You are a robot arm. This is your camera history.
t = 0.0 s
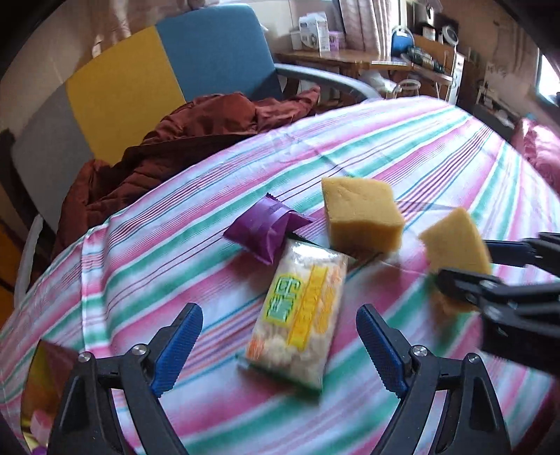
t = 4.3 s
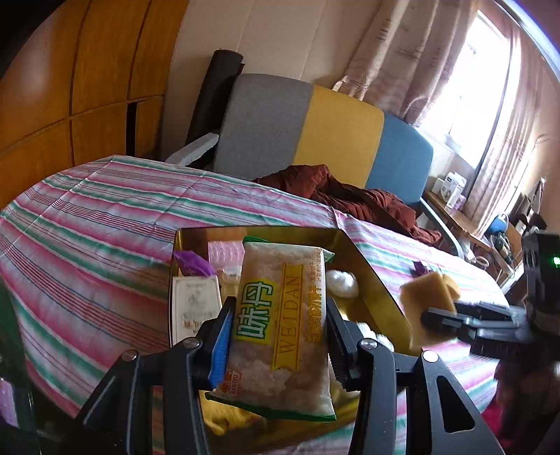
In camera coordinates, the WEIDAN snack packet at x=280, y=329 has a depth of 9.7 cm.
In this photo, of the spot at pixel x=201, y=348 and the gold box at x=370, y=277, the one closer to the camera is the spot at pixel x=201, y=348.
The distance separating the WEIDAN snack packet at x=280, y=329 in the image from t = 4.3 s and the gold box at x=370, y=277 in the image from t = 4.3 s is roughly 24.8 cm.
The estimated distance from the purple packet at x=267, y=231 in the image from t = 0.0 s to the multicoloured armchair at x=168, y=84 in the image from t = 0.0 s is 72.0 cm.
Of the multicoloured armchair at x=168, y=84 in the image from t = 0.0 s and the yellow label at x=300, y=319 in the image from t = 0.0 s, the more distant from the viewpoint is the multicoloured armchair.
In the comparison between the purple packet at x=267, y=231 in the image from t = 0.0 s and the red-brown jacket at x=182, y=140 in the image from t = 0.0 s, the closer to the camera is the purple packet.
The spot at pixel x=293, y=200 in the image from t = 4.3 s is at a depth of 52.0 cm.
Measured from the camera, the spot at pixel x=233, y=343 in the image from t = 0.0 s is 14.4 cm away.
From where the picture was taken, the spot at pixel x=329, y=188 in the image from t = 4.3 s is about 66.7 cm away.
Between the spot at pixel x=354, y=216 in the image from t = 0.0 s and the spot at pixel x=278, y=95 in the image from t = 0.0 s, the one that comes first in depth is the spot at pixel x=354, y=216 in the image from t = 0.0 s.
